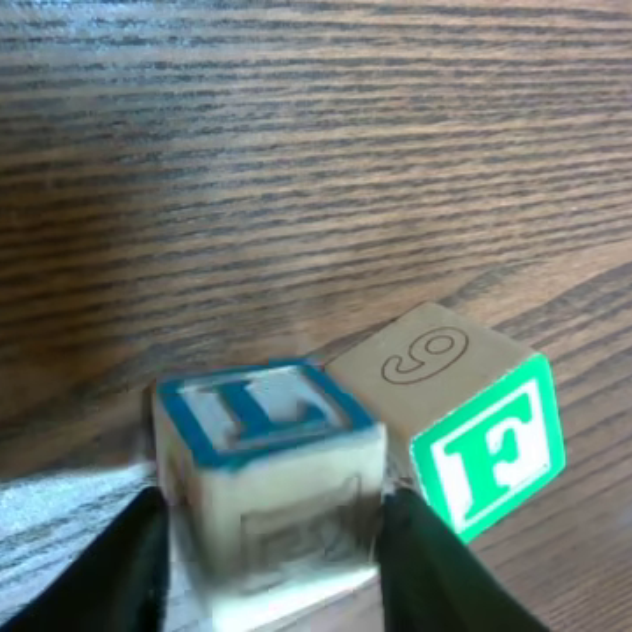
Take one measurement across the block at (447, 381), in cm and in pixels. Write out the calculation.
Physical size ≈ 4.2 cm
Edges: (404, 315), (526, 500)
Size in the image = √((526 − 404)² + (500 − 315)²) = 222 px
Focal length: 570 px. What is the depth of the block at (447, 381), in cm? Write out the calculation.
Depth = focal length × physical size / size in the image = 570 × 4.2 / 222 = 10.8 cm
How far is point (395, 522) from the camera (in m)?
0.082
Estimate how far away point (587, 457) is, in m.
0.164
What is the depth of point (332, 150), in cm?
10.2
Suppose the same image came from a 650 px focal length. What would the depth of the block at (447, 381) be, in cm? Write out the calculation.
Depth = focal length × physical size / size in the image = 650 × 4.2 / 222 = 12.3 cm
